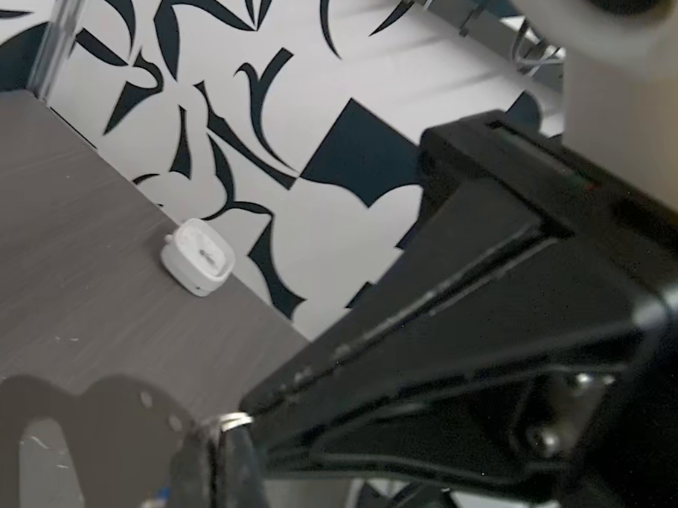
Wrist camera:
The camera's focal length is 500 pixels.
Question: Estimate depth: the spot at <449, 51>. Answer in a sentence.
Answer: That's 65.2 centimeters.

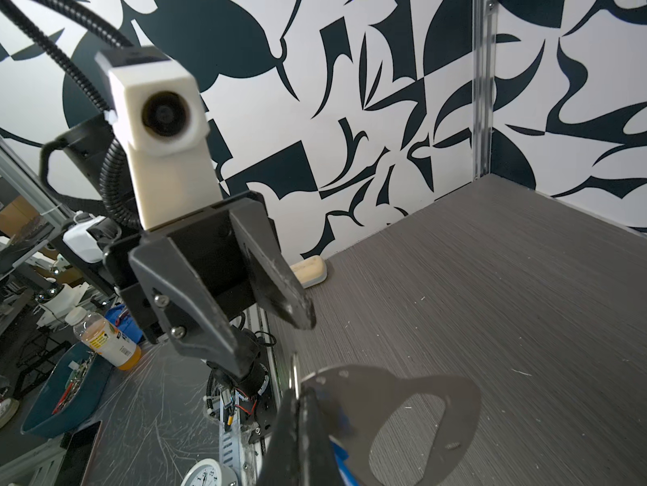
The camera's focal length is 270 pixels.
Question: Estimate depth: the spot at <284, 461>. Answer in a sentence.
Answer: That's 6.2 centimeters.

